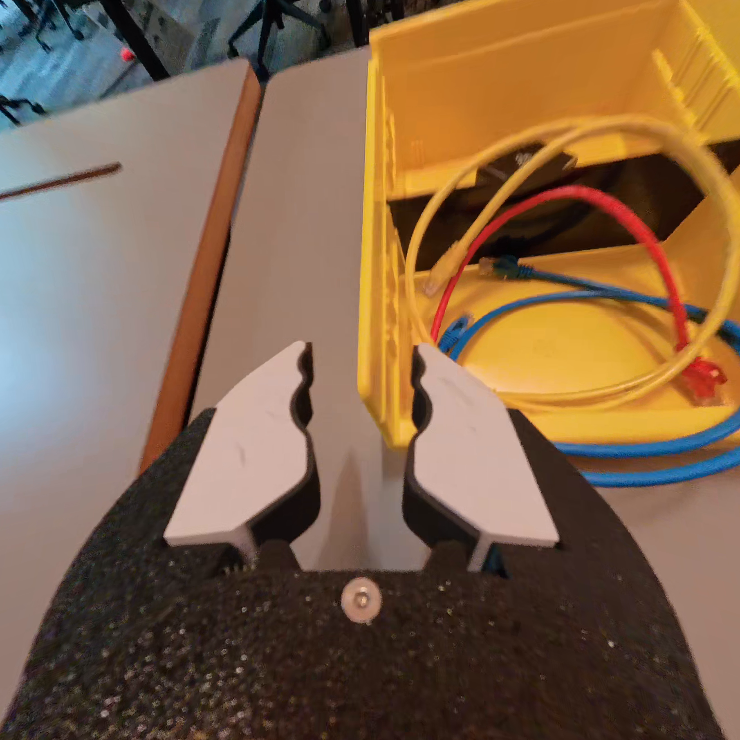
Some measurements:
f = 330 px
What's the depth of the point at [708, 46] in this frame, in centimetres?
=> 20.5 cm
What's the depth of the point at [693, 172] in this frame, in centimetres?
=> 17.8 cm
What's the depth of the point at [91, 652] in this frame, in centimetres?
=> 4.6 cm
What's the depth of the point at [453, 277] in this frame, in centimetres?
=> 23.1 cm
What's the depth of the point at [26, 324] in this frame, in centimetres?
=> 33.7 cm
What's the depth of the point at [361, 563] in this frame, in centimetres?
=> 20.9 cm
